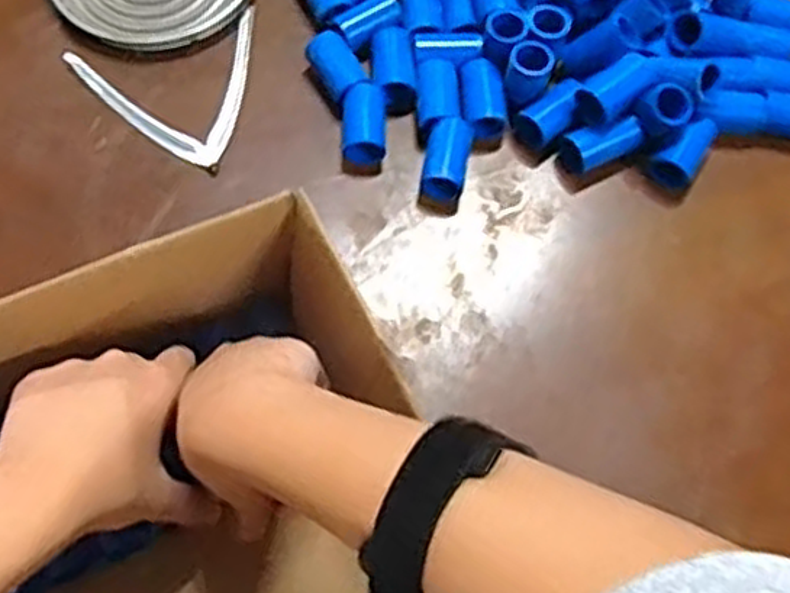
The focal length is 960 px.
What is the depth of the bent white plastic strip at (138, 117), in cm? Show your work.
Edge pixels: (62, 57), (251, 57)
True size ≈ 12.1 cm
Size in pixels = 251 - 62 = 189 px
Distance = focal length × true size / size in pixels = 960 × 12.1 / 189 = 61.5 cm
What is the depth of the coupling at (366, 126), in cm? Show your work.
Edge pixels: (363, 79), (363, 173)
True size ≈ 5.9 cm
Size in pixels = 173 - 79 = 94 px
Distance = focal length × true size / size in pixels = 960 × 5.9 / 94 = 60.3 cm
